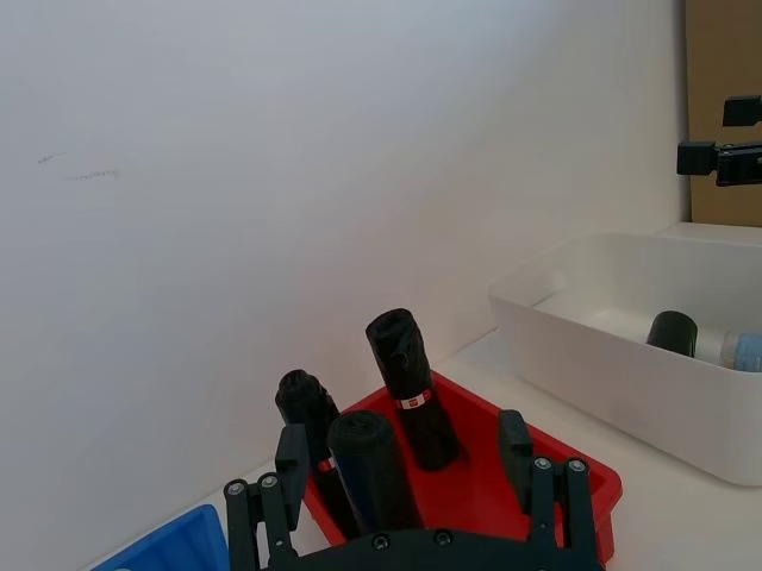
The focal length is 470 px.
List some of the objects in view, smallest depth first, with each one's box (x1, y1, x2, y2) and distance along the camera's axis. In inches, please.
- black plastic bag roll: [327, 410, 423, 534]; 10.7 in
- black plastic bag roll: [275, 370, 360, 539]; 13.9 in
- blue plastic bin: [93, 504, 229, 571]; 15.3 in
- black plastic bag roll: [366, 308, 458, 470]; 15.5 in
- red plastic bin: [305, 372, 623, 563]; 16.3 in
- white plastic bin: [489, 233, 762, 485]; 23.1 in
- brown cardboard: [686, 0, 762, 226]; 26.3 in

